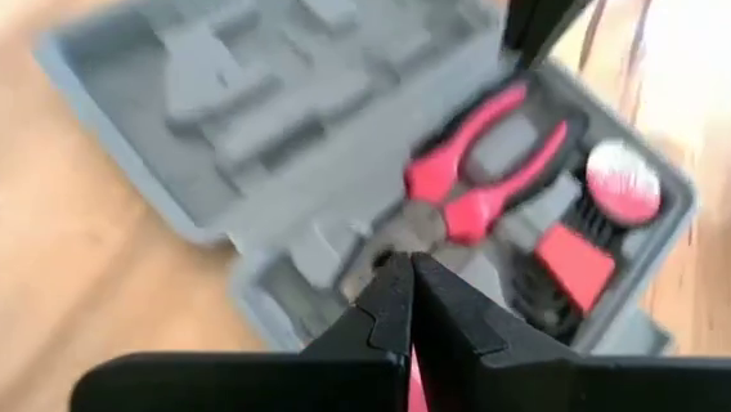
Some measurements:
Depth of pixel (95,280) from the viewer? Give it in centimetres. 16
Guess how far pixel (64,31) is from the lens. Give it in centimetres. 18
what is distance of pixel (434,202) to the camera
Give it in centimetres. 18
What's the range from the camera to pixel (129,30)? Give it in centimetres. 19
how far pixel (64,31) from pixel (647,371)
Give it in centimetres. 23
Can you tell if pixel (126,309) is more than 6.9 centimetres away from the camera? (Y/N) Y.
